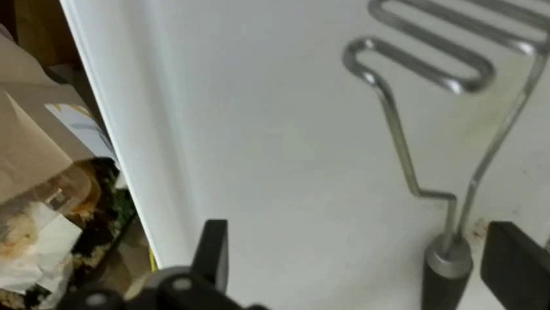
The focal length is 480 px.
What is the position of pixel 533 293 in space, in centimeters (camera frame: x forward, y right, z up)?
(13.0, 7.1, -3.8)

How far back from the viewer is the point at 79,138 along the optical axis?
364mm

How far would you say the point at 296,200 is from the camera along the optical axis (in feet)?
0.754

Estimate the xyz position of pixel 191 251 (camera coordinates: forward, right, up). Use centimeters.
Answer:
(22.8, -4.1, -4.7)

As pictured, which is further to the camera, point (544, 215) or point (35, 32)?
point (35, 32)

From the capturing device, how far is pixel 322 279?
0.283m

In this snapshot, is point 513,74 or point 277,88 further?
point 513,74

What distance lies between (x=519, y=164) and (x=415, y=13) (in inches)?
5.64

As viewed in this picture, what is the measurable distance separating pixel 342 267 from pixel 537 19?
0.162 metres

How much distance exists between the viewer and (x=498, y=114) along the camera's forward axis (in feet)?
0.807

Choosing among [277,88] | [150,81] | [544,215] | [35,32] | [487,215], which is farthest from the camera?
[35,32]

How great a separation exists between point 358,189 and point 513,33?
0.320 ft

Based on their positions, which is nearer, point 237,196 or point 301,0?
point 301,0

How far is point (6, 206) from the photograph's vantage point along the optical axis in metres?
0.446

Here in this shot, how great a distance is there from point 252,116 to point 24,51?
33.9cm

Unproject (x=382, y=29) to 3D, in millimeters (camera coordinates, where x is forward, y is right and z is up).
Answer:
(186, 41, 47)

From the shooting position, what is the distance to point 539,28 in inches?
8.56

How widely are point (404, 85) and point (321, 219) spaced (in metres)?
0.080

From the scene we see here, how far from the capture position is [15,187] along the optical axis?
32.1 cm

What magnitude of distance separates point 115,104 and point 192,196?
56 mm

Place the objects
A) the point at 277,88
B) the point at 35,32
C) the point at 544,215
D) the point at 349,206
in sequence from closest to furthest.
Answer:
the point at 277,88 < the point at 349,206 < the point at 544,215 < the point at 35,32

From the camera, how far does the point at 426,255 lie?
1.018ft

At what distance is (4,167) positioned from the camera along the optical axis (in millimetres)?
326
